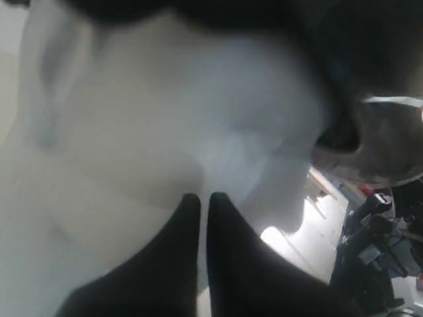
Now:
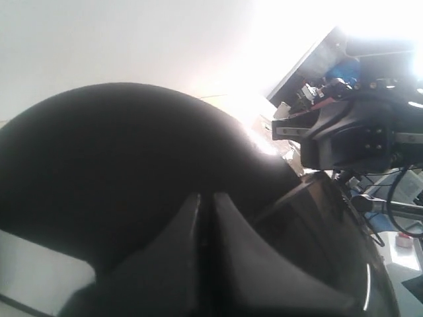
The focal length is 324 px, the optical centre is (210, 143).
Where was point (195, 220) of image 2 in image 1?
on the gripper
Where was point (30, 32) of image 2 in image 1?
out of view
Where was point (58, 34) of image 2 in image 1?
out of view
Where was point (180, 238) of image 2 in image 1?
on the gripper
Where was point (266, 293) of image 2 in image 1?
on the gripper
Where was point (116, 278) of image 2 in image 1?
on the gripper
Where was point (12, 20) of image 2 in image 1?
out of view
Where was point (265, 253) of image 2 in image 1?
on the gripper
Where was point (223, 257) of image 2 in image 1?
on the gripper
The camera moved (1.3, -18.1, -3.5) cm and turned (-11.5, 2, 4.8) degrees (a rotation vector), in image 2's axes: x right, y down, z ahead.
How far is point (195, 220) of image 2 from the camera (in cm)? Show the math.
In image 1: it moves with the camera, so can't triangulate
Depth by eye ≈ 9.4 cm
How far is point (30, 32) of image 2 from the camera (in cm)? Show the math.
In image 1: out of view, so can't triangulate
Depth by eye ≈ 49.5 cm
